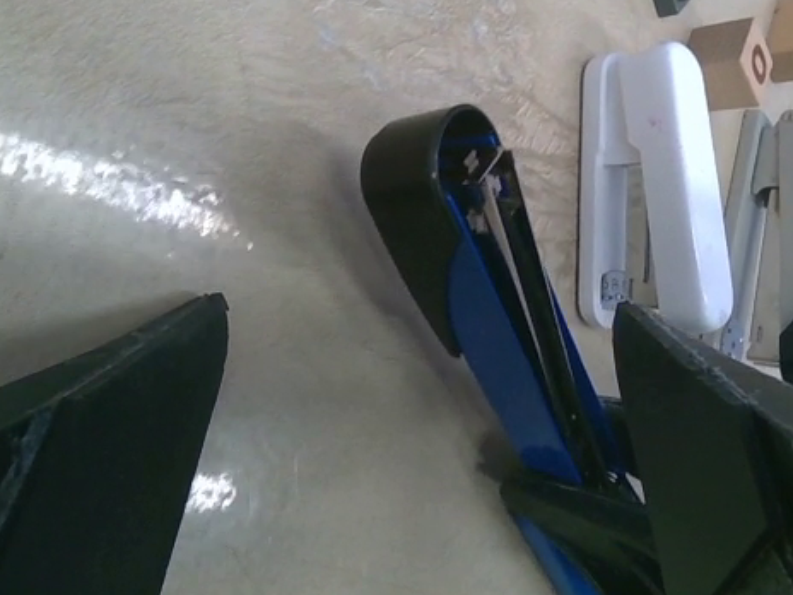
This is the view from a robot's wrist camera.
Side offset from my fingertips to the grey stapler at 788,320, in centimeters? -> 16.9 cm to the right
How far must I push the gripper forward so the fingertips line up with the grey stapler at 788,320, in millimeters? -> 90 mm
